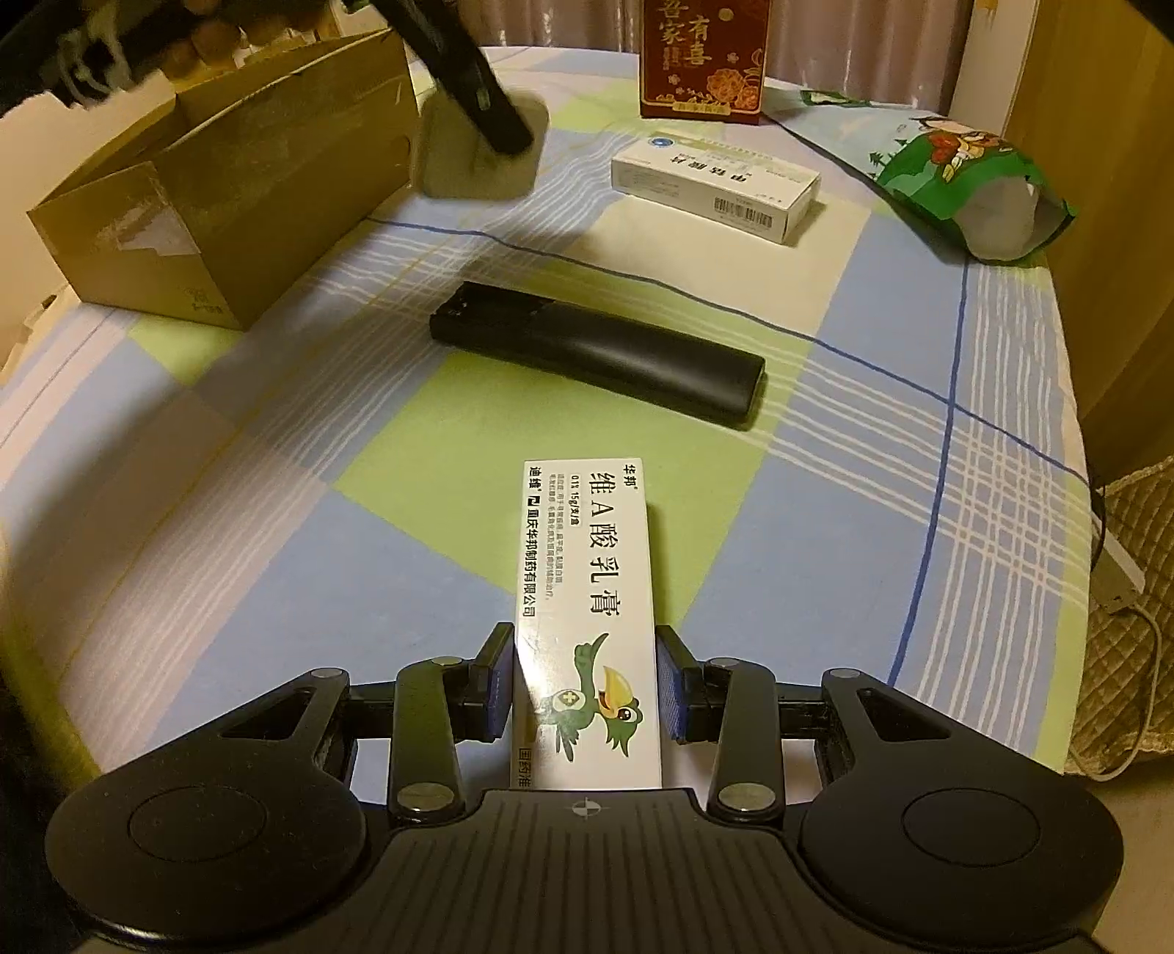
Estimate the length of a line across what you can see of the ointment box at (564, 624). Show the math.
Actual span ≈ 3.4 cm
Edge pixels: (515, 626), (654, 623)
Span in the image = √((654 − 515)² + (626 − 623)²) = 139 px
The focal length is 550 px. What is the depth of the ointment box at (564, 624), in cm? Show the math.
Depth = focal length × actual span ÷ span in the image = 550 × 3.4 ÷ 139 = 13.5 cm
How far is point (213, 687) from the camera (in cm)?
16.5
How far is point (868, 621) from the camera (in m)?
0.169
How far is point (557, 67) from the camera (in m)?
0.482
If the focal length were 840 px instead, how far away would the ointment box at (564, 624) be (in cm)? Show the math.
Depth = focal length × actual span ÷ span in the image = 840 × 3.4 ÷ 139 = 20.5 cm
